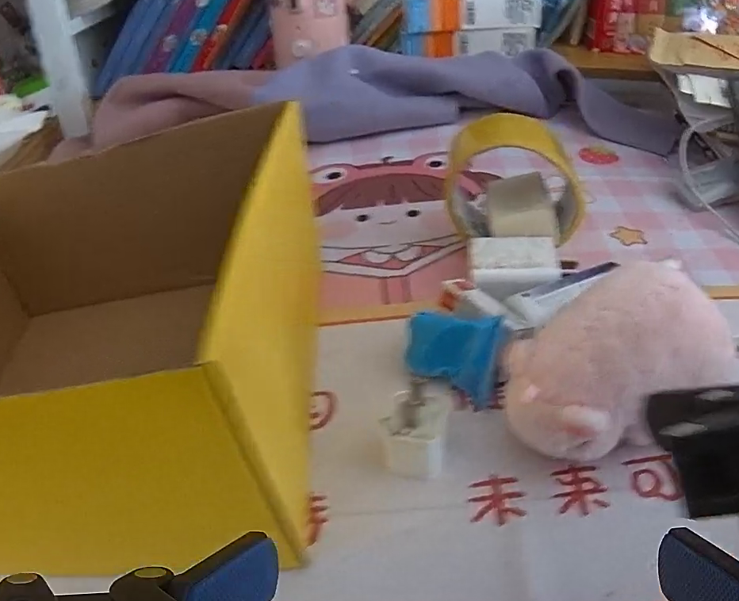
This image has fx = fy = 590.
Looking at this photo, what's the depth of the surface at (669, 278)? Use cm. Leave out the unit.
23.2
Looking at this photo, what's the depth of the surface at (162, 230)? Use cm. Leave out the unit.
36.2
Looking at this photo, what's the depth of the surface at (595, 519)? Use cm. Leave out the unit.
22.4
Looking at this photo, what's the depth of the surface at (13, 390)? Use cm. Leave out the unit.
34.2
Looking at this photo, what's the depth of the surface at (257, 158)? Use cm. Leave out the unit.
33.4
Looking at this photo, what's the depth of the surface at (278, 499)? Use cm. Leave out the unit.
19.8
